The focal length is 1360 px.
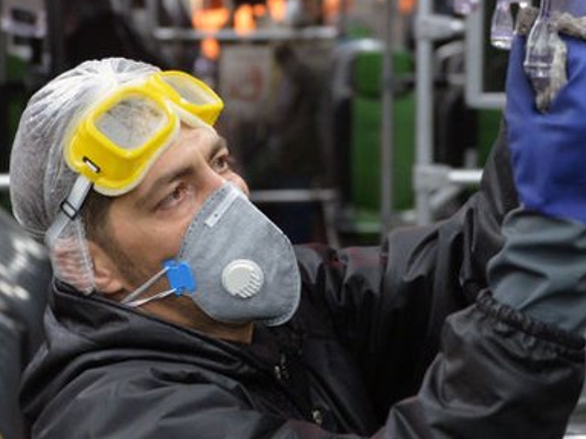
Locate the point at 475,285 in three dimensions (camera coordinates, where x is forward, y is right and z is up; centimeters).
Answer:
(193, 26, -9)

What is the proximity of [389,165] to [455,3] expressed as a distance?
232 cm

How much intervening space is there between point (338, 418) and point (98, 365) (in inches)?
17.0

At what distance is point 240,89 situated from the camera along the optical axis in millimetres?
8684

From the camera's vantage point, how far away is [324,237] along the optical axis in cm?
867

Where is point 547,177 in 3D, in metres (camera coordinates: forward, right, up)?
(1.41, 0.26, 0.04)

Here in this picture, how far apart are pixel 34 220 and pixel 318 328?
0.47 meters

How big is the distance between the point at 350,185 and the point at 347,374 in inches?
235

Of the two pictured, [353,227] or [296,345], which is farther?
[353,227]

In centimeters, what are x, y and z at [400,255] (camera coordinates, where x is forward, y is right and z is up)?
(217, 17, -6)

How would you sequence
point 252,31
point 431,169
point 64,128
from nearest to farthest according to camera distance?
point 64,128
point 431,169
point 252,31

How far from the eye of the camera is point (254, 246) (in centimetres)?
186

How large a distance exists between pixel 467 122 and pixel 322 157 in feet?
10.1

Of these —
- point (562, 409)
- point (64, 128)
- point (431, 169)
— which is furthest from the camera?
point (431, 169)

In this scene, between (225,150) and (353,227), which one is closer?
(225,150)

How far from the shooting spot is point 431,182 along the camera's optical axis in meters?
4.37

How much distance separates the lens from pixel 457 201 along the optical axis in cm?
653

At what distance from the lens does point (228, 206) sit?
1870mm

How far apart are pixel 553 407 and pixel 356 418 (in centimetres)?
69

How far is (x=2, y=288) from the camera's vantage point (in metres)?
6.11

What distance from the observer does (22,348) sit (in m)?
5.60

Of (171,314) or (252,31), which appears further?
(252,31)

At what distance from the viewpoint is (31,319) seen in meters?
6.02
